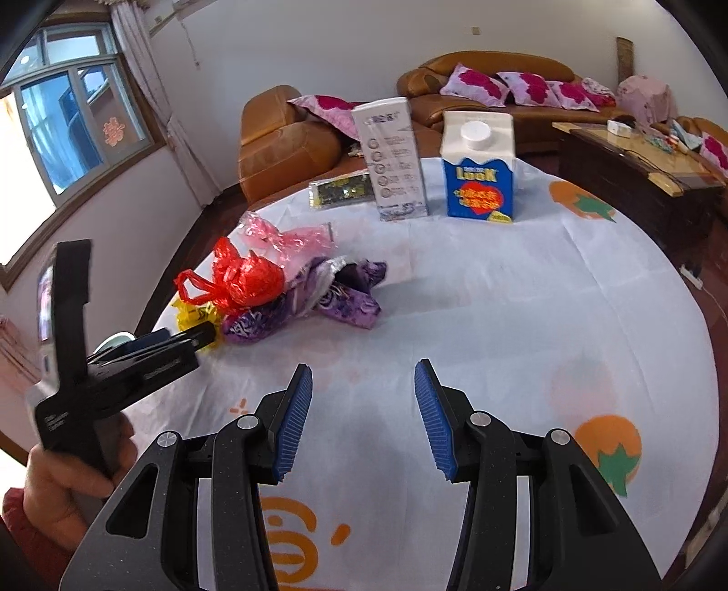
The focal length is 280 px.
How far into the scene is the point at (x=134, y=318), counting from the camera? 122.6 cm
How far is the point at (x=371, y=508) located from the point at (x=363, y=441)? 4.2 cm
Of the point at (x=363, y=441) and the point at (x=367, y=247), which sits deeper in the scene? The point at (x=367, y=247)
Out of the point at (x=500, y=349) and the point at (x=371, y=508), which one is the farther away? The point at (x=500, y=349)
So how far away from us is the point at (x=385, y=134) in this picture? 23.5 cm
